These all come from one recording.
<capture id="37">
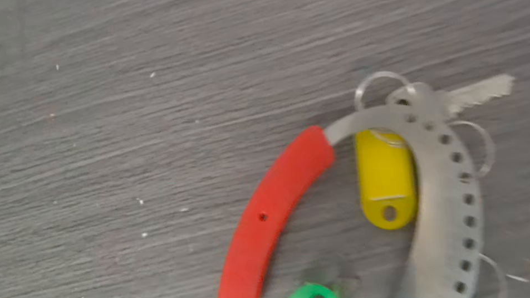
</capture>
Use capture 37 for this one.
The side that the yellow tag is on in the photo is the right.
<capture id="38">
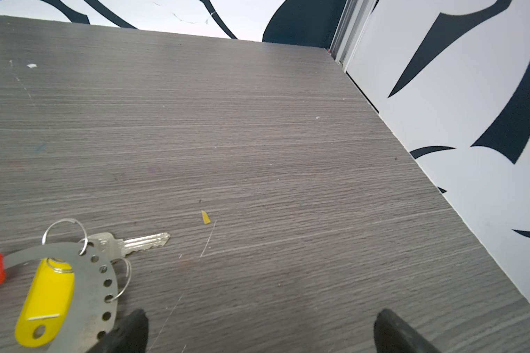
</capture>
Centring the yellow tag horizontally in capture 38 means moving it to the right.
